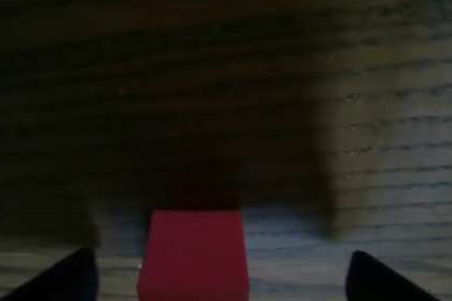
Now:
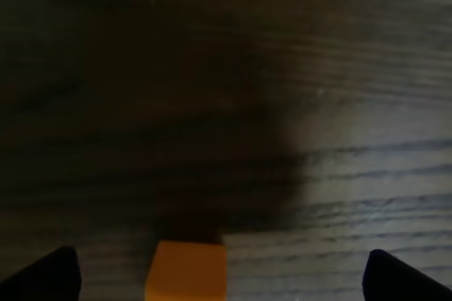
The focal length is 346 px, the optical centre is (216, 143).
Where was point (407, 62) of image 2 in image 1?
out of view
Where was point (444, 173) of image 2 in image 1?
out of view
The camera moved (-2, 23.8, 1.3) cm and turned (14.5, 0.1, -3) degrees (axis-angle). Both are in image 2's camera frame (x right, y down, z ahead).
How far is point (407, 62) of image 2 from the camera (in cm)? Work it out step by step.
Same point in image 1: out of view, so can't triangulate
Estimated depth ≈ 11.8 cm
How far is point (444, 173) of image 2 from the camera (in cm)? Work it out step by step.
Same point in image 1: out of view, so can't triangulate
Estimated depth ≈ 12.8 cm
